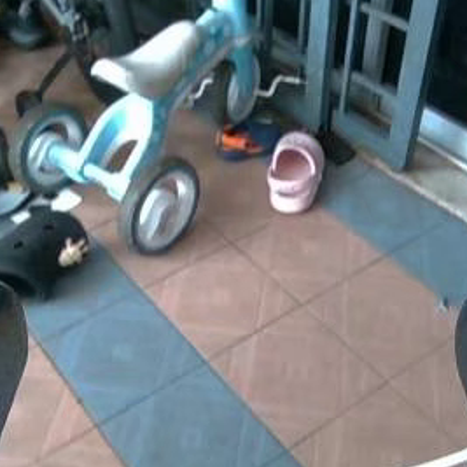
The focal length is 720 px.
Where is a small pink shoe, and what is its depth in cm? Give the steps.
Location: (298, 156)
Edge pixels: (270, 167), (321, 179)
Apparent span = sqrt((321 - 270)^2 + (179 - 167)^2) = 52 px
Real span ≈ 10.0 cm
Distance from the camera = focal length * real span / apparent span = 720 * 10.0 / 52 = 138.5 cm
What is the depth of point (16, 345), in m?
0.101
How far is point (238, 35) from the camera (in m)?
1.341
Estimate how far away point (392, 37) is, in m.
1.286
